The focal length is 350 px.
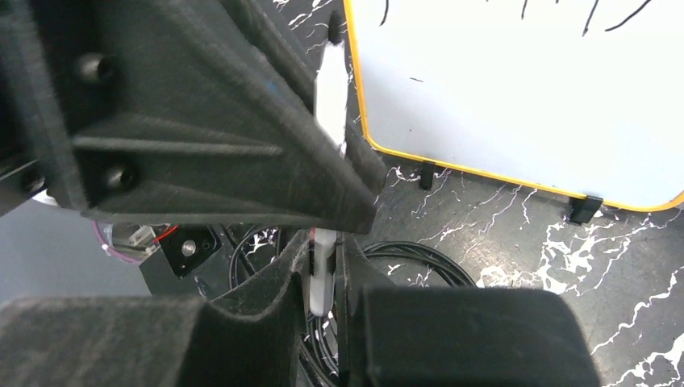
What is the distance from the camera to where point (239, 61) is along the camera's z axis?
0.076m

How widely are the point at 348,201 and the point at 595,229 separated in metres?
0.330

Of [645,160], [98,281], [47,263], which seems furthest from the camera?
[47,263]

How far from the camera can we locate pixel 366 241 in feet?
1.265

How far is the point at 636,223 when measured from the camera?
0.320m

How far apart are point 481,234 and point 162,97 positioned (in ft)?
1.091

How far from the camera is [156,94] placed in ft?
0.280

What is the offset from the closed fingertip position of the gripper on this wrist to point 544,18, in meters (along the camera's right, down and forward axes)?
(0.133, -0.128, 0.065)

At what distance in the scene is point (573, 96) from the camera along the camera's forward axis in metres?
0.246

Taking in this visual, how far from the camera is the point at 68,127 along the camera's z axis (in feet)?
0.257

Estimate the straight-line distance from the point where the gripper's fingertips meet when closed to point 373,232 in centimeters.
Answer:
24.1

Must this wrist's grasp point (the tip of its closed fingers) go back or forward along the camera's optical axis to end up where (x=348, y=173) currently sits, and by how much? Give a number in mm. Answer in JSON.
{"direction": "back", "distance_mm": 51}

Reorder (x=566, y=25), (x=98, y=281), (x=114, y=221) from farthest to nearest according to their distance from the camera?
(x=98, y=281)
(x=566, y=25)
(x=114, y=221)

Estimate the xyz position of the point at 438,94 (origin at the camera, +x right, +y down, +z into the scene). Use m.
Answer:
(0.081, -0.086, 0.295)

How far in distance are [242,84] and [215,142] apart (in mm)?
18

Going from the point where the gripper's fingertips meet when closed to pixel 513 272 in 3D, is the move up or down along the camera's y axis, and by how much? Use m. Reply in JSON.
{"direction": "down", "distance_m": 0.055}

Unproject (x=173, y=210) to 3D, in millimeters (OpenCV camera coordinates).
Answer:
(-47, 4, 97)

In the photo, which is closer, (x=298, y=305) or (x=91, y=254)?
(x=298, y=305)

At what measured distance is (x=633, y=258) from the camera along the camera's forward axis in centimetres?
31.4

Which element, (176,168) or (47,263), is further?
(47,263)

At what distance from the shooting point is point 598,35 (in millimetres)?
209

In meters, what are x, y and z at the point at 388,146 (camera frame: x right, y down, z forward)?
(0.050, -0.055, 0.380)

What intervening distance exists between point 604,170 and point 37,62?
352 millimetres

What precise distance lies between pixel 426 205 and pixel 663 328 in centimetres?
22.6

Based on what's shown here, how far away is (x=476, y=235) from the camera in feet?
1.167

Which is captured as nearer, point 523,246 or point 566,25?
point 566,25

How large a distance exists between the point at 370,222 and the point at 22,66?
89 millimetres
